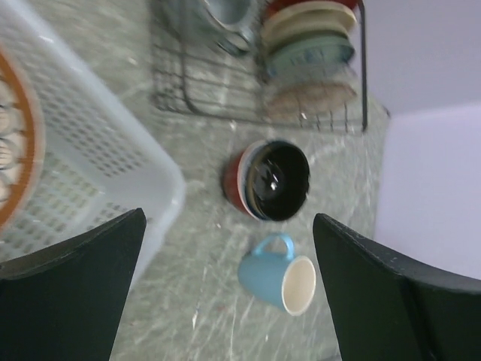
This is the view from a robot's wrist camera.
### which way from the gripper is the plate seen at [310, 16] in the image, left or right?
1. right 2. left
1

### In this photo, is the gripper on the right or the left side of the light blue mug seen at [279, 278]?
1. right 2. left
2

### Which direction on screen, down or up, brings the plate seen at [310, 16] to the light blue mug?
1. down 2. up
1

